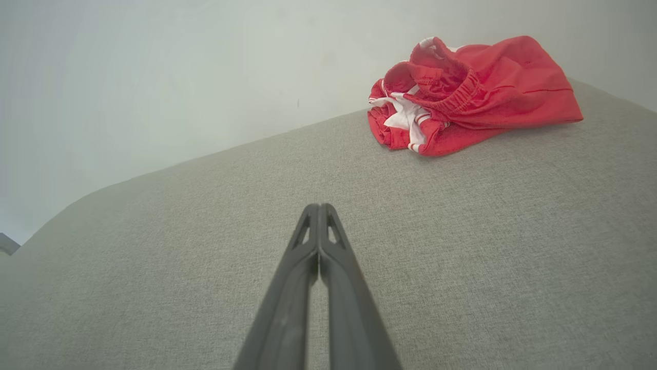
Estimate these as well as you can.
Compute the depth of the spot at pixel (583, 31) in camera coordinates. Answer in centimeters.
47.0 cm
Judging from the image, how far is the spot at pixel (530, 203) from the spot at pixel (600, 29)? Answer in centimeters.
57.5 cm
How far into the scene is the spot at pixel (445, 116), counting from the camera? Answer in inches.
9.8 in
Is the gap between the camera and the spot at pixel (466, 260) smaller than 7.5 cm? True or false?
false
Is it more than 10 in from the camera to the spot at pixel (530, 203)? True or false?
false
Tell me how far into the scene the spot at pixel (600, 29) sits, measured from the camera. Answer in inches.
18.3 in
